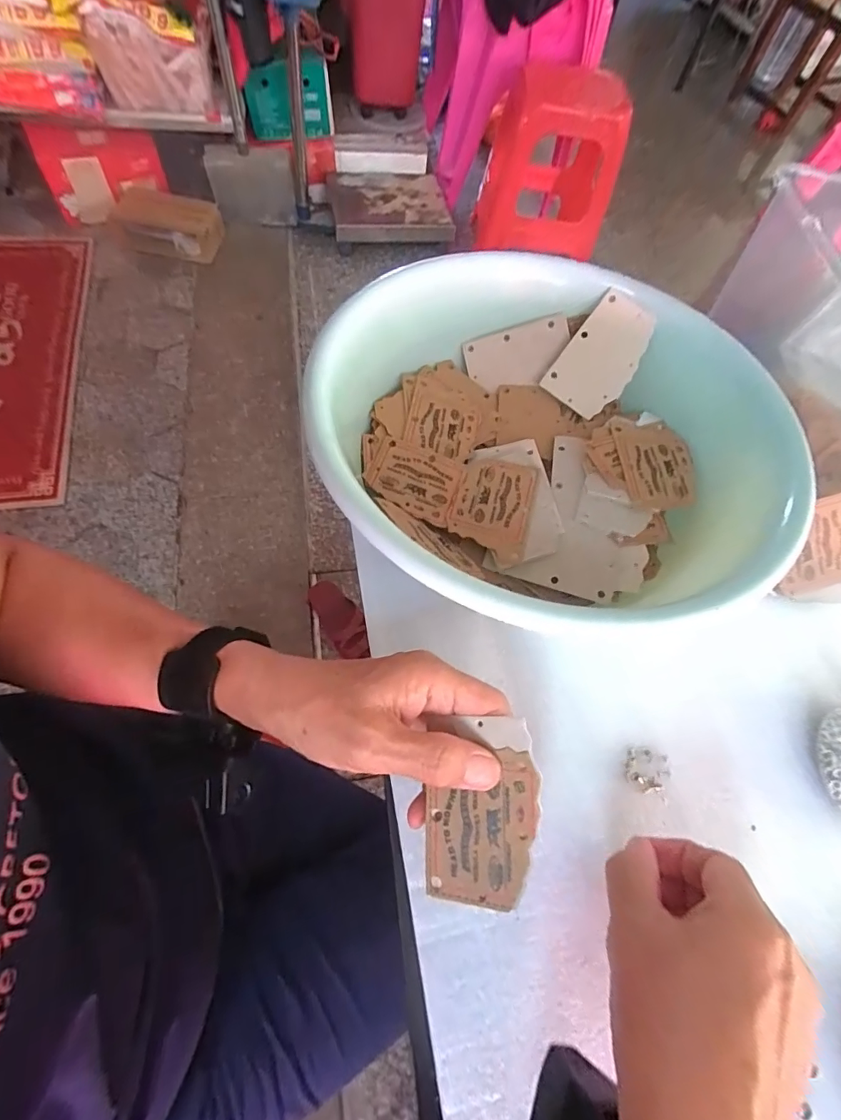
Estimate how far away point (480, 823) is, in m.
0.224
